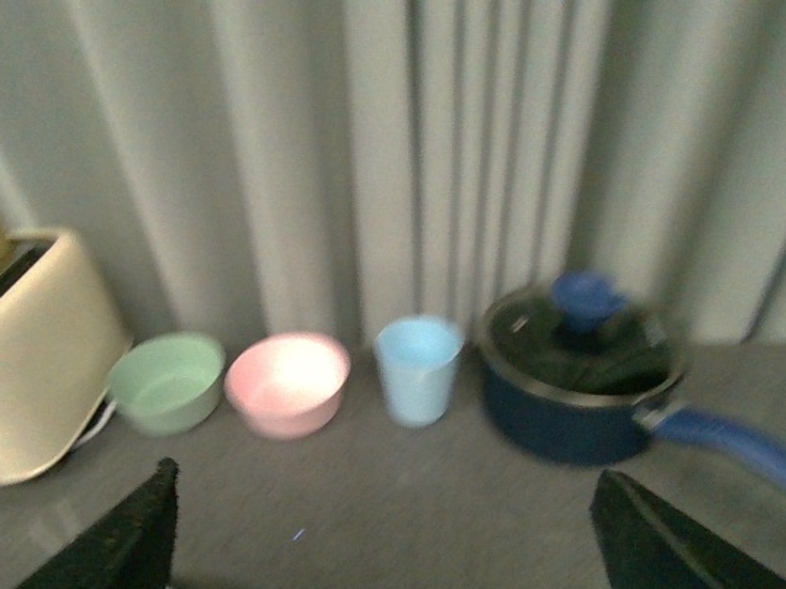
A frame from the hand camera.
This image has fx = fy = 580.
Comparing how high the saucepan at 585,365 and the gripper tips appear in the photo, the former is higher.
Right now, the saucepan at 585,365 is 0.43m from the gripper tips.
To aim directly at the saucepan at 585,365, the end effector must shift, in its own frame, down.
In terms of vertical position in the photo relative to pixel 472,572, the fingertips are further up.
